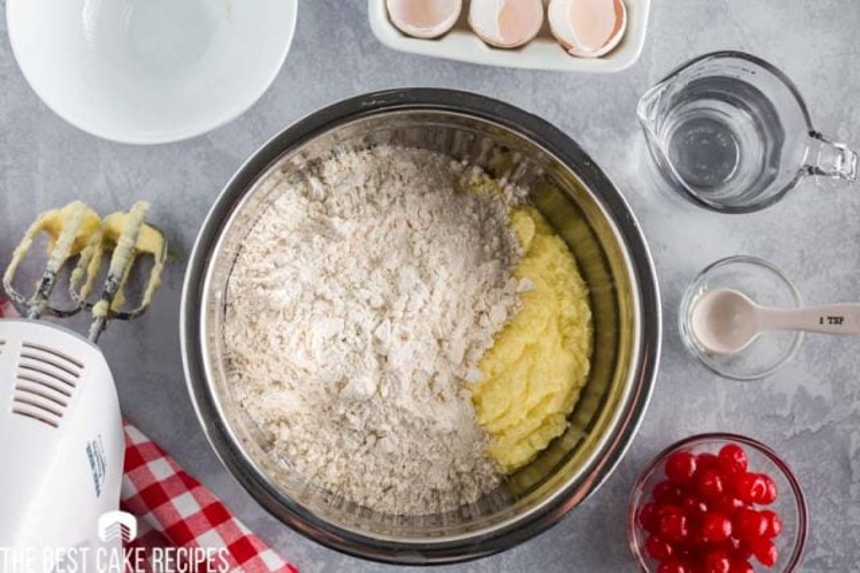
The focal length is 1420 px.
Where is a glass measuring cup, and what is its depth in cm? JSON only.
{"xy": [737, 135], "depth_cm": 77.6}
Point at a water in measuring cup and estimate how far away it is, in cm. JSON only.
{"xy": [723, 140], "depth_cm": 77.8}
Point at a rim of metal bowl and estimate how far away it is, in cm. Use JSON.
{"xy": [624, 237], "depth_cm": 69.0}
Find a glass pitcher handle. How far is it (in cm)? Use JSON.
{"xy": [829, 159], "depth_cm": 73.2}
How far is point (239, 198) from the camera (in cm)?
68.5
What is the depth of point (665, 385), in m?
0.767
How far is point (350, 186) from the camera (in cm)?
71.8
